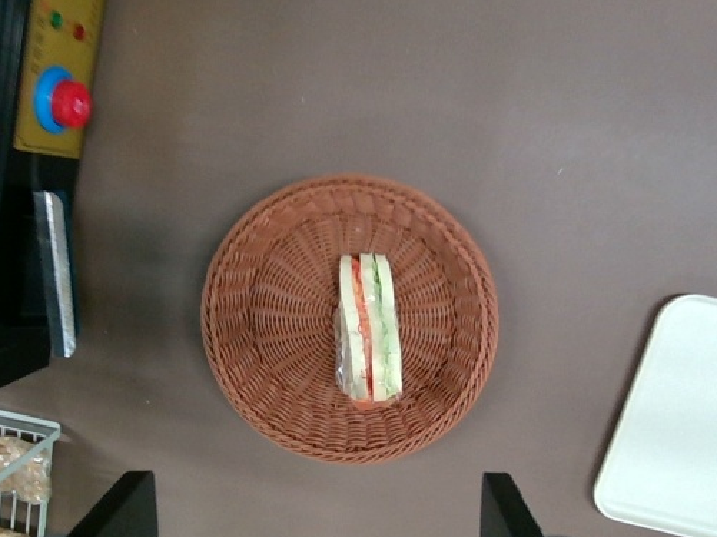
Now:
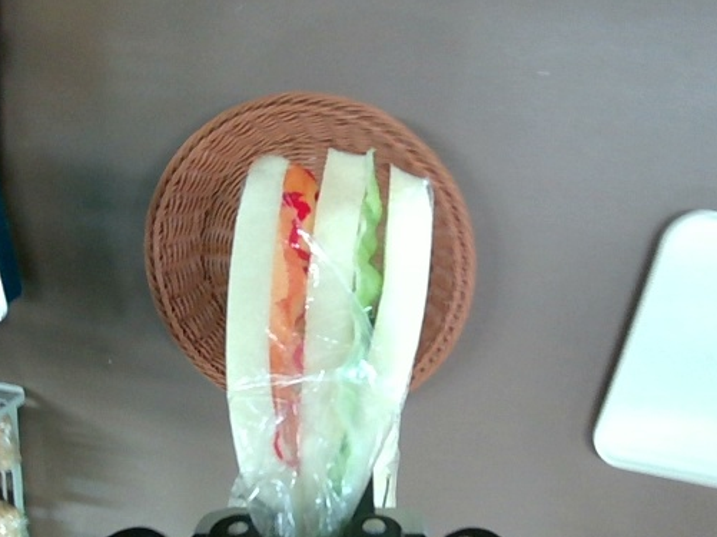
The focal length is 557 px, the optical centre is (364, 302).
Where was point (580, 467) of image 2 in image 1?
[580, 518]
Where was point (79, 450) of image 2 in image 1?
[105, 487]
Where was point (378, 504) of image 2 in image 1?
moved
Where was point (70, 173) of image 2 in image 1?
[134, 228]
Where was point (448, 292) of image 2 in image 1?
[473, 353]
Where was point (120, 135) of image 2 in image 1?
[185, 197]
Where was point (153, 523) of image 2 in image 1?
out of view
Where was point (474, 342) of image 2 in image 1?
[489, 400]
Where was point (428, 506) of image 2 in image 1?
out of view
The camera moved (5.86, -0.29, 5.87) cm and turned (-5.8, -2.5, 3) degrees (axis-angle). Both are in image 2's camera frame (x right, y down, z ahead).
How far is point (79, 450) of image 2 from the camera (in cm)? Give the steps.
Match in image 1: (105, 487)
Lens distortion: small
Without the rotation = (105, 487) rotated by (5.8, 2.5, -3) degrees = (149, 435)
Disparity in x = 149 − 79 = 70 px
Pixels from centre = 149 − 364 = -215 px
Depth = (focal length × move right − pixels from centre × move ahead) ÷ disparity = (557 × 5.86 − (-215) × 5.87) ÷ 70 = (3264.02 − (-1262.05)) ÷ 70 = 4526.07 ÷ 70 = 64.7 cm
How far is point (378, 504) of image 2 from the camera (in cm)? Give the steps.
Match in image 1: it moved, so can't triangulate
Depth by eye ≈ 14.8 cm
